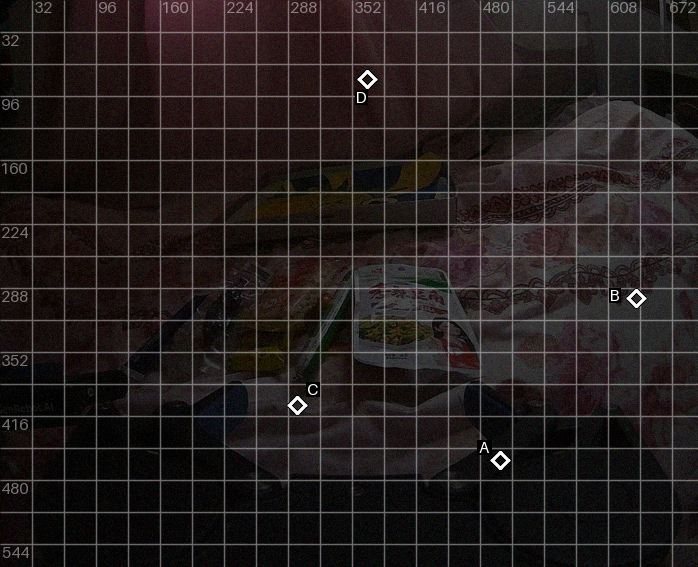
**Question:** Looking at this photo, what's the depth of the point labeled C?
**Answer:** Depth: 0.224 metres.

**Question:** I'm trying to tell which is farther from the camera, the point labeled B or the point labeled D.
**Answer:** The point labeled D lies farther out.

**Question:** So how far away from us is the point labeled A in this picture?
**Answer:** The depth is 0.058 metres.

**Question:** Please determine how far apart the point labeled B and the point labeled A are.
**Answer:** They're about 0.335 metres apart.

